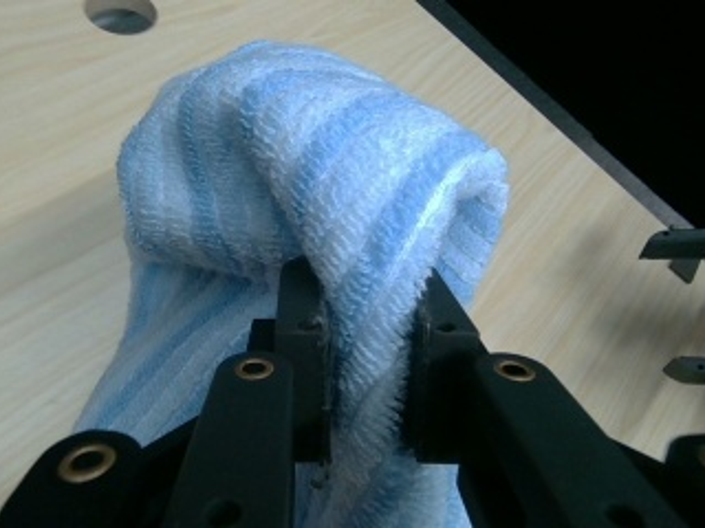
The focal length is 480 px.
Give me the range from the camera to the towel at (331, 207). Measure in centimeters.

8.6

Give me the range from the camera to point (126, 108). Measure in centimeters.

30.2

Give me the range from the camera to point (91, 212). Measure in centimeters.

26.4

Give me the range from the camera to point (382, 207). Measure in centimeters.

8.6

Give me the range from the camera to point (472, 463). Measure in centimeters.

7.3

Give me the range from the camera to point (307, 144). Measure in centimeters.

8.9

